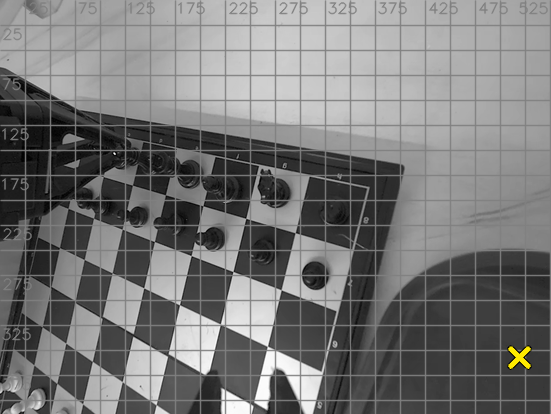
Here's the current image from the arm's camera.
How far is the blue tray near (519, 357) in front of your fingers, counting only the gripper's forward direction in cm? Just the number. 4.5
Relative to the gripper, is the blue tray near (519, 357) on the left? nope
